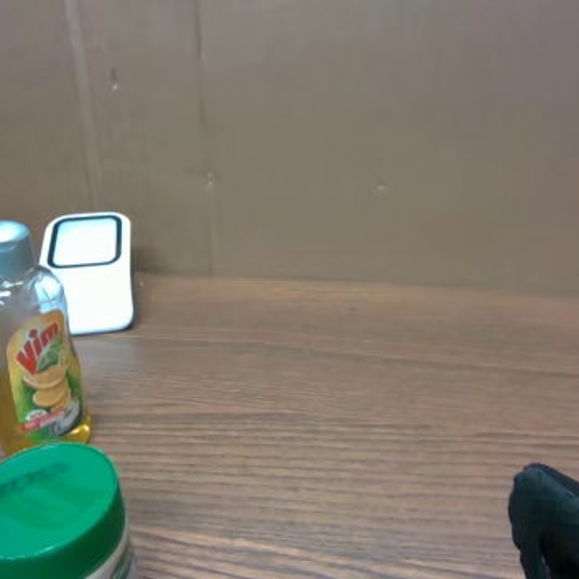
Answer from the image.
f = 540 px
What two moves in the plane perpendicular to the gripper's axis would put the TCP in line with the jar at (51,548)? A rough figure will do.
0.08 metres to the left, then 0.11 metres down.
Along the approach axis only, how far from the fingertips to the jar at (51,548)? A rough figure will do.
~0.07 metres.
